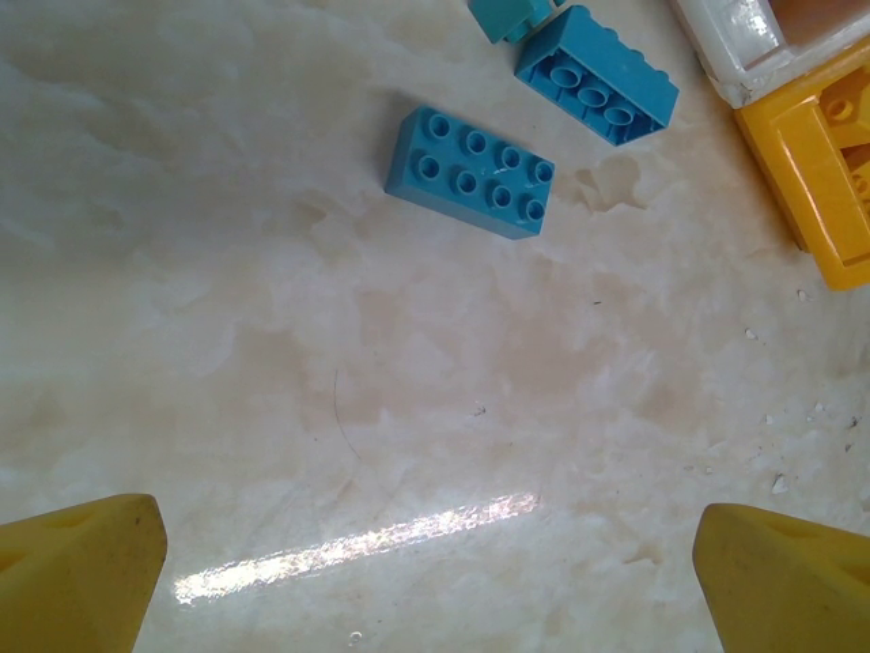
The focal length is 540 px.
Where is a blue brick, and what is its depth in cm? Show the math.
Pixel: (457, 170)
Edges: (395, 145), (547, 201)
Apparent size = sqrt((547 - 395)^2 + (201 - 145)^2) = 162 px
True size ≈ 6.6 cm
Distance from the camera = focal length * true size / apparent size = 540 * 6.6 / 162 = 22.0 cm
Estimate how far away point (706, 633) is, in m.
0.303
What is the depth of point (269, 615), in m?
0.204
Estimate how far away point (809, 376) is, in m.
0.330
